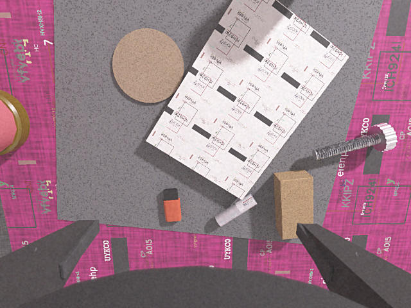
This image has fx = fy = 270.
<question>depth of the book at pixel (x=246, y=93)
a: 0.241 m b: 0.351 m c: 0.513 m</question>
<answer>b</answer>
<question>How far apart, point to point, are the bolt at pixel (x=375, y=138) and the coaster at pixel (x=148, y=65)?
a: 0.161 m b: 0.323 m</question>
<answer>b</answer>
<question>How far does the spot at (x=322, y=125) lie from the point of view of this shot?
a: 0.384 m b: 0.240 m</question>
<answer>a</answer>
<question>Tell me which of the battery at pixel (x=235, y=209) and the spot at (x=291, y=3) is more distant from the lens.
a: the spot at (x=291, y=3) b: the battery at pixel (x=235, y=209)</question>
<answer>b</answer>
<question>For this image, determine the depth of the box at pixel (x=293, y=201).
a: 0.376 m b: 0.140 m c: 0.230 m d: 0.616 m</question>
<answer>a</answer>
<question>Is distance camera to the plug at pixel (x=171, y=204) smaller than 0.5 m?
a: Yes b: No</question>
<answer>a</answer>
